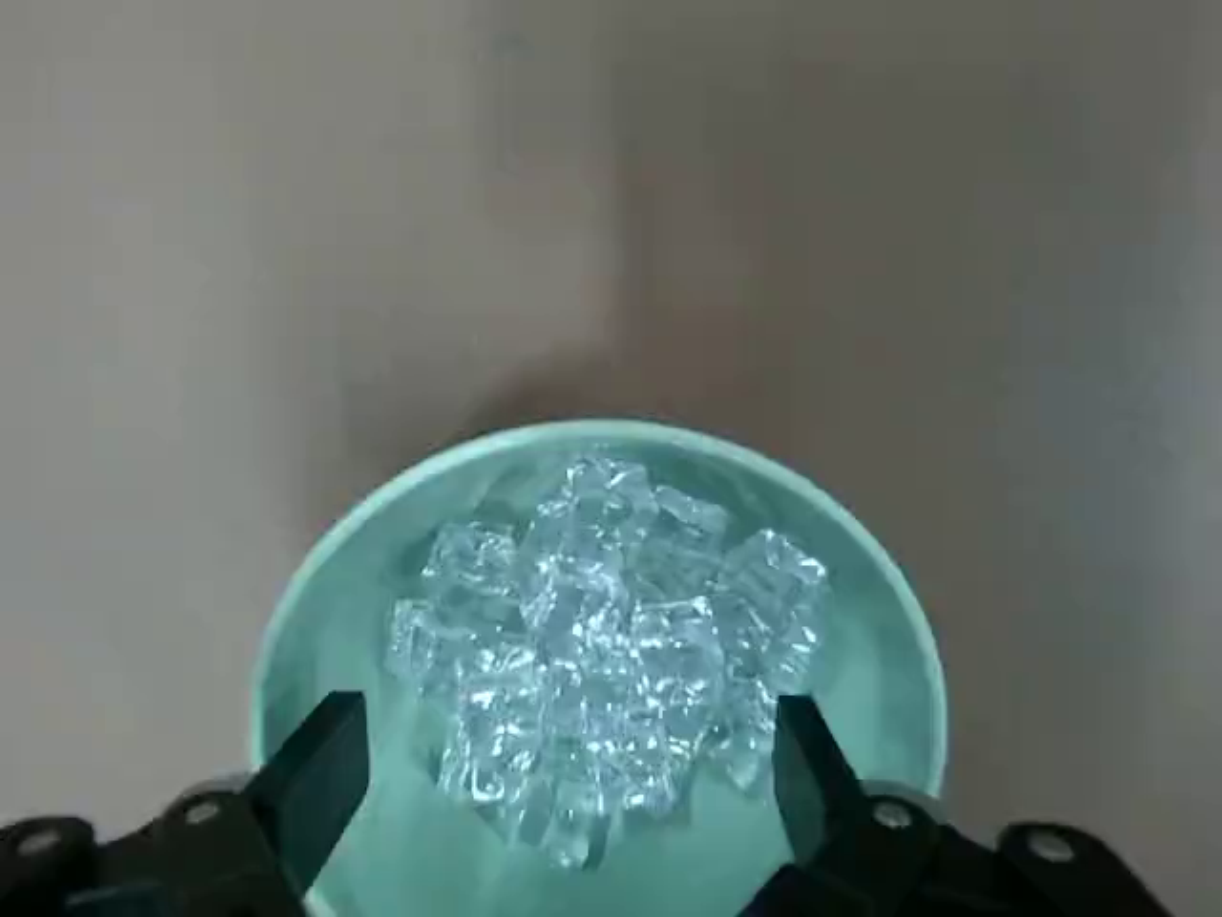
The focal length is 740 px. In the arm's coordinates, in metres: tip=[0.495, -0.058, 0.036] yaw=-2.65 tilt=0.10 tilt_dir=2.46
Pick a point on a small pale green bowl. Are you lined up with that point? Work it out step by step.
Small pale green bowl: at (316, 593)
Going straight down, the gripper lands at: (577, 672)
Gap right in the image ≈ -0.048 m
Gap up in the image ≈ 0.030 m
Image right, in the arm's axes = (cos(yaw), sin(yaw)) = (cos(-2.65), sin(-2.65)) = (-0.882, -0.472)
Image up, in the arm's axes = (-sin(yaw), cos(yaw)) = (0.472, -0.882)
Move = gap right · image right + gap up · image up = -0.048 · (-0.882, -0.472) + 0.030 · (0.472, -0.882) = (0.056, -0.004) m
New position = tip + move = (0.495, -0.058) + (0.056, -0.004) = (0.551, -0.062) m
Length of the move = √(0.056² + (-0.004)²) = 0.056 m
Lined up (within 0.02 m)? 0.056 ≥ 0.02, so no
